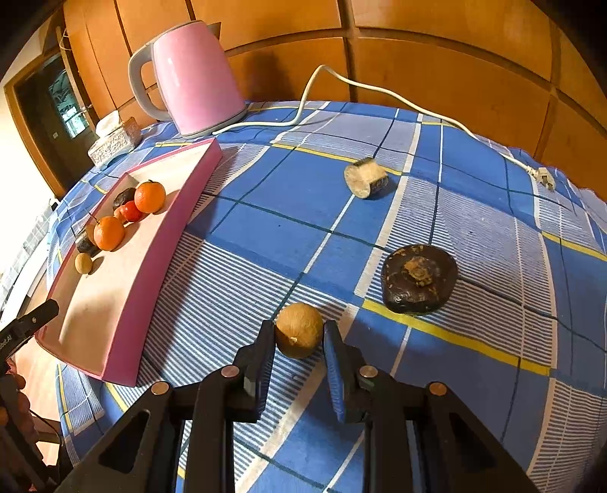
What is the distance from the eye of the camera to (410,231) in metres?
0.172

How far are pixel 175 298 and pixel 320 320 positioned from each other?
0.374 feet

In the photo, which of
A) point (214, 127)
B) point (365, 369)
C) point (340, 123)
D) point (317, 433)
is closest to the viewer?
point (365, 369)

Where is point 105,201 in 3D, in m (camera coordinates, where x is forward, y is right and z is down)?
(0.256, -0.296, -0.096)

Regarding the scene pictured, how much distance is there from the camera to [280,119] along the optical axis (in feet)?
1.120

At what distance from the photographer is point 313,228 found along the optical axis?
0.614ft

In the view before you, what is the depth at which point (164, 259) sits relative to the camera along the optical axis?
0.558 ft

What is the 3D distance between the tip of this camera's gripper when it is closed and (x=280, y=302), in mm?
28

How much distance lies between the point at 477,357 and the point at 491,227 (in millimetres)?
129

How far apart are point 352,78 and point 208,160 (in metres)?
0.327

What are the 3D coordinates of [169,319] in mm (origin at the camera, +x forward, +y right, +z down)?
(151, -96, 40)

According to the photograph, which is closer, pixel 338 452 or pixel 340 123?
pixel 338 452

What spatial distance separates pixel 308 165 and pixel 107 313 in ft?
0.848

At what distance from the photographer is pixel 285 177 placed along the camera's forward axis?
23.4 cm

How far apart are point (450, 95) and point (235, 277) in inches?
17.50

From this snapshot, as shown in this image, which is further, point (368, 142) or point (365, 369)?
point (368, 142)

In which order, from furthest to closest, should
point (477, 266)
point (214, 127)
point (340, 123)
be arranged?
point (214, 127) > point (340, 123) > point (477, 266)

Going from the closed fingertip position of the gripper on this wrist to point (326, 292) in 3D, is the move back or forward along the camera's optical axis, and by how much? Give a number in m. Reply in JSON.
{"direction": "forward", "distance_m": 0.022}

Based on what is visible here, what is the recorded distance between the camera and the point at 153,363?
130 millimetres

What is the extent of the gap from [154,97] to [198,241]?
0.843 m

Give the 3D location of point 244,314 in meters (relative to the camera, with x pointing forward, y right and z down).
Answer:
(0.149, -0.036, 0.033)

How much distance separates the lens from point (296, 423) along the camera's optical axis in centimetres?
10.3

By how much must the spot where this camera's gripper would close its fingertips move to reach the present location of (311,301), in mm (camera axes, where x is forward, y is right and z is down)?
(20, 7, -13)

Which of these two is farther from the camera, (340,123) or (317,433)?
(340,123)

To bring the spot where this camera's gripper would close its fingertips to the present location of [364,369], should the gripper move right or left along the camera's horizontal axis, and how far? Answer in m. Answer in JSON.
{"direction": "right", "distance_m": 0.023}

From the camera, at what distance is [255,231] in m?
0.193

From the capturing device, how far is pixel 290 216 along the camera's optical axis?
0.199 m
